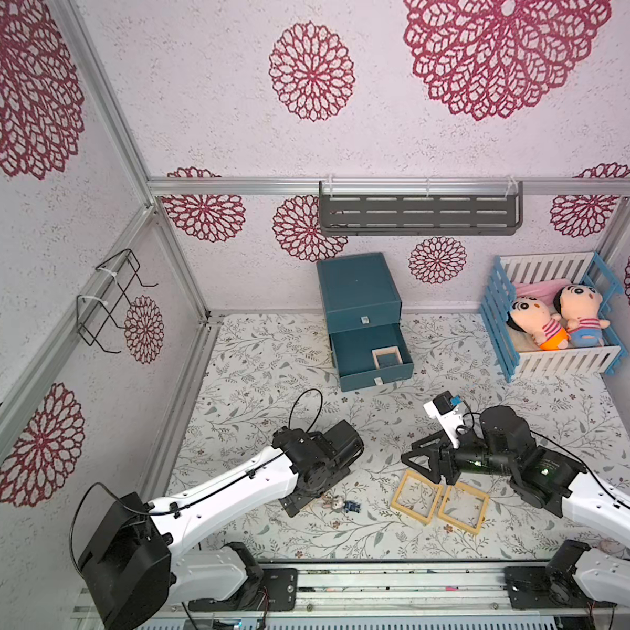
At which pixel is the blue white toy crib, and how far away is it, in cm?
(553, 314), 108.9 cm
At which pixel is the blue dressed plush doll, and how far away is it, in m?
(577, 304), 1.041 m
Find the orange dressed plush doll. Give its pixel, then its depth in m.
(547, 331), 1.043 m
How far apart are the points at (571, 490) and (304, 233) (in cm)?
87.3
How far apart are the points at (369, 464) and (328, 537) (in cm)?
18.3
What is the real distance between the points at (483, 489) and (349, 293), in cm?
55.7
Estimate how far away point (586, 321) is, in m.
1.031
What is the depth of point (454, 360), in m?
1.124
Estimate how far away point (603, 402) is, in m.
1.032
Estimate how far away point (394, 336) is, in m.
1.068
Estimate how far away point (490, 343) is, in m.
1.162
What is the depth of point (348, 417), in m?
1.004
